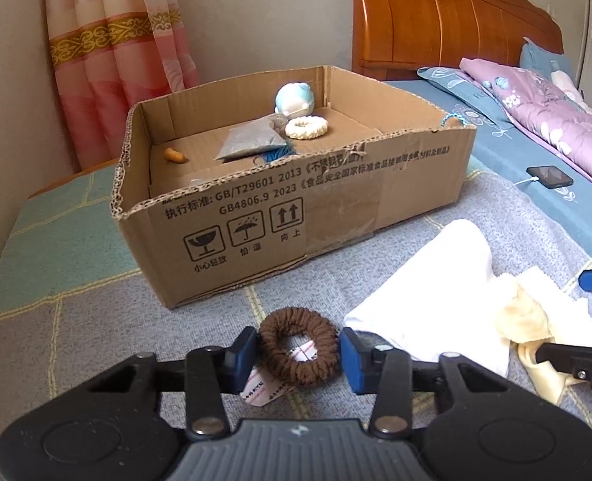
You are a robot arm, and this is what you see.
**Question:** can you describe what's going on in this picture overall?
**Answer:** an open cardboard box with a few small items in it sits on a cloth-covered surface in what looks like a bedroom. a brown ring-shaped scrunchie is between the black gripper's jaws, and some white and pale yellow cloth lies to the right. behind the box there's a bed with a wooden headboard and a pink curtain.

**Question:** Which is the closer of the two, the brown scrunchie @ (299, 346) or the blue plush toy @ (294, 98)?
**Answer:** the brown scrunchie

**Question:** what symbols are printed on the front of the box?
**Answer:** there are three square icons showing a glass, an umbrella and upward arrows.

